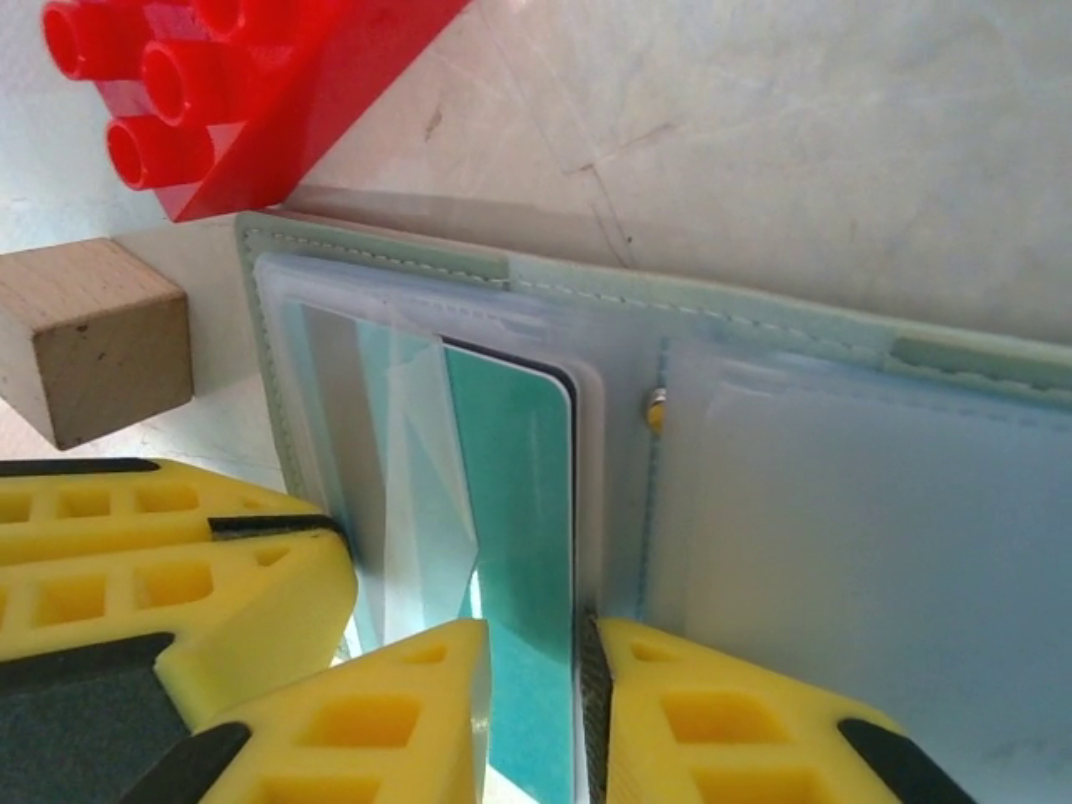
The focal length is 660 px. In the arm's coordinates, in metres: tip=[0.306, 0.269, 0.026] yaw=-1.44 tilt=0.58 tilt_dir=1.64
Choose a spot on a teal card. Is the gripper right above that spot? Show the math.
Teal card: pixel (511, 503)
Where the gripper would land: (568, 617)
Gap right in the picture ≈ -0.010 m
Gap up in the picture ≈ 0.016 m
Picture right, in the arm's axes = (cos(yaw), sin(yaw)) = (cos(-1.44), sin(-1.44)) = (0.130, -0.991)
Picture up, in the arm's axes = (-sin(yaw), cos(yaw)) = (0.991, 0.130)
Move = gap right × picture right + gap up × picture up = -0.010 × (0.130, -0.991) + 0.016 × (0.991, 0.130) = (0.015, 0.012) m
Target = tip + move = (0.306, 0.269) + (0.015, 0.012) = (0.321, 0.281) m
Length of the move = √(0.015² + 0.012²) = 0.019 m
Lined up (within 0.02 m)? 0.019 < 0.02, so yes
